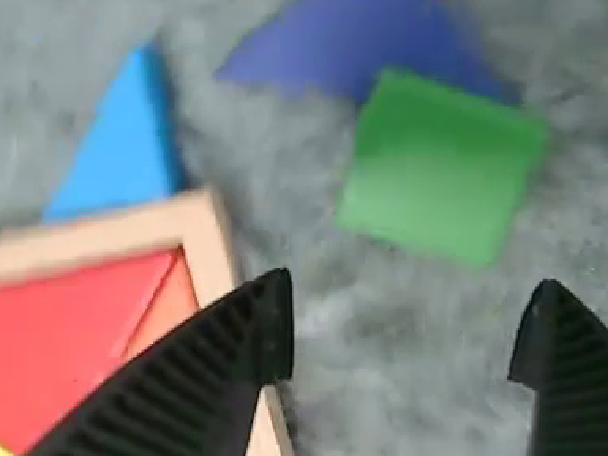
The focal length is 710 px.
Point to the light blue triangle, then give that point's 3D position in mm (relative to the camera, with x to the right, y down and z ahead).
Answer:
(127,139), at (-41, -21, 167)

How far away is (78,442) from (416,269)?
0.094 metres

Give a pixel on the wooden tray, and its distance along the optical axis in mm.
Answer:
(63,242), 174 mm

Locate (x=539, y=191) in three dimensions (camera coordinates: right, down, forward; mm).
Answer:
(52, -8, 155)

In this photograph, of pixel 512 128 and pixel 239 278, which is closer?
pixel 512 128

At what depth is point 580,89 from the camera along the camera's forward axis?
14.9 centimetres

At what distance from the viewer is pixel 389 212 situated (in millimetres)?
153

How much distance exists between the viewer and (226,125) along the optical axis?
0.169 meters

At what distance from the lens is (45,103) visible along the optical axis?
179mm

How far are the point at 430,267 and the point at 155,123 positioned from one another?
72 mm

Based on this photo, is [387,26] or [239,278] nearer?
[387,26]

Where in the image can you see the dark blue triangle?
[354,30]

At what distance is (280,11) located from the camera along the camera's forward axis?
160mm

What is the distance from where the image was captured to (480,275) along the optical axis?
16.2 cm

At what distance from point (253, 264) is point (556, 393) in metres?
0.093

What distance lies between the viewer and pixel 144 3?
6.60 inches

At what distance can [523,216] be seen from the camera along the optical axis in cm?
15.7

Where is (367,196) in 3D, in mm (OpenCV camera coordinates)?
(14, -7, 153)

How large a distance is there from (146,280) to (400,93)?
7.4cm

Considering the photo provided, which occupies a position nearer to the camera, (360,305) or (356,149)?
(356,149)

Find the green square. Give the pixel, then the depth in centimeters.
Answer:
(444, 169), 14.6 centimeters
